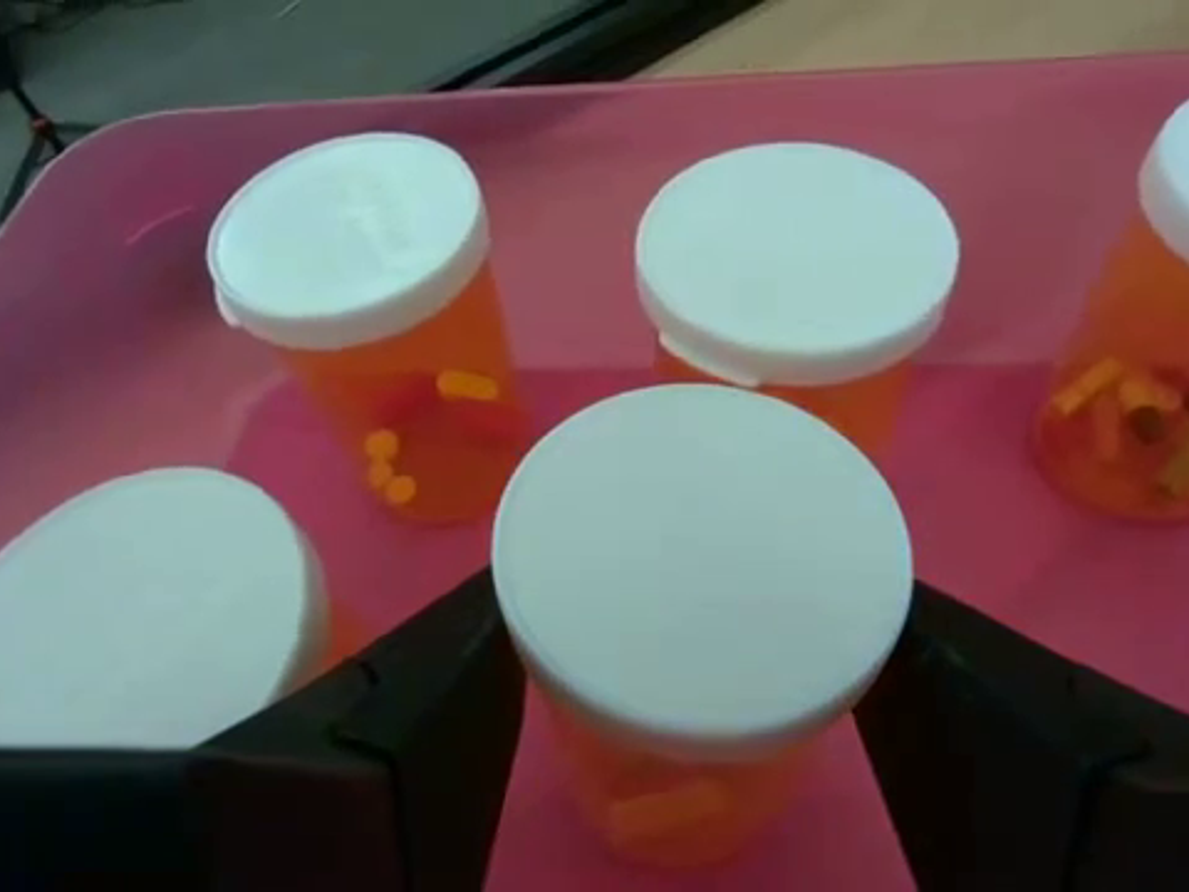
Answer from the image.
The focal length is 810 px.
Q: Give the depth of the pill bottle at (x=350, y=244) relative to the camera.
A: I'd estimate 126mm.
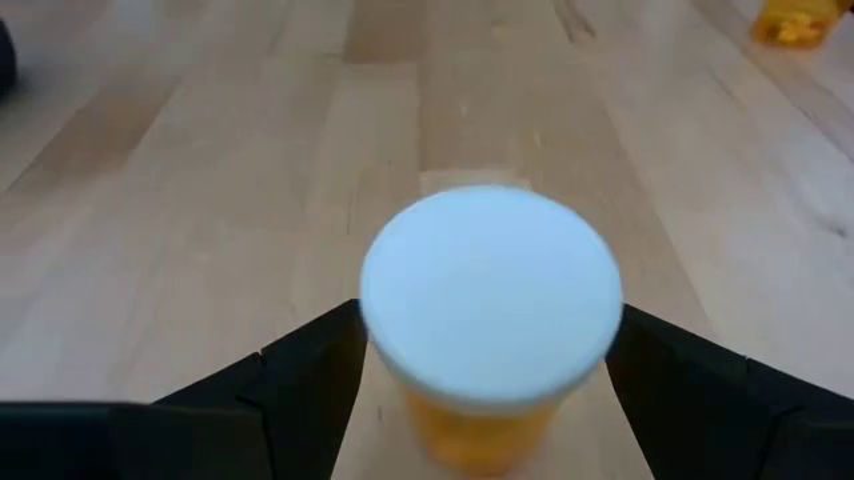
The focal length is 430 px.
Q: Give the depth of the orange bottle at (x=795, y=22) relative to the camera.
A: I'd estimate 241mm.
